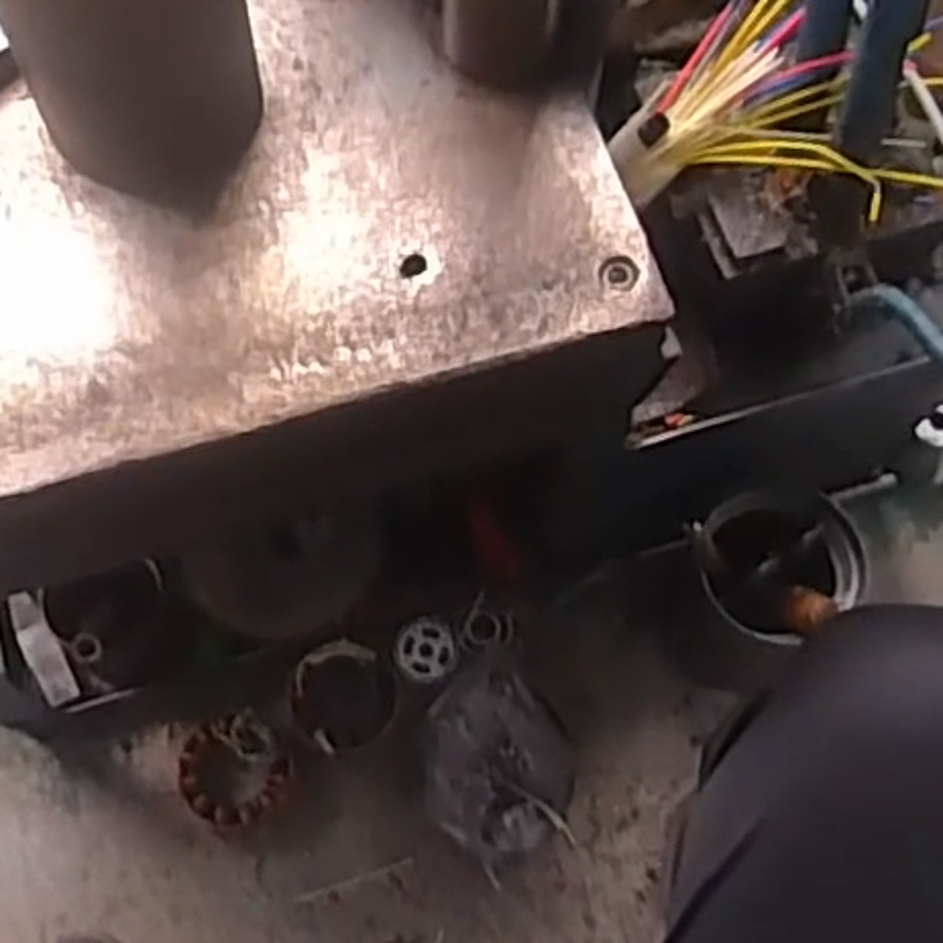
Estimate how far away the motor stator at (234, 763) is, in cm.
88.6
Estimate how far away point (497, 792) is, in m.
0.850
